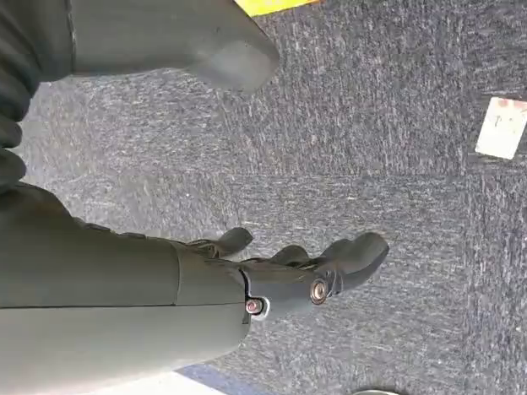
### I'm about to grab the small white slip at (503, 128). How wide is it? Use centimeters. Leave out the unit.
5.9

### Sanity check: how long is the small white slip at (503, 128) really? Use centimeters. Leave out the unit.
8.9

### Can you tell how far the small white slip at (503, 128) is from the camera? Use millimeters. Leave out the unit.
566

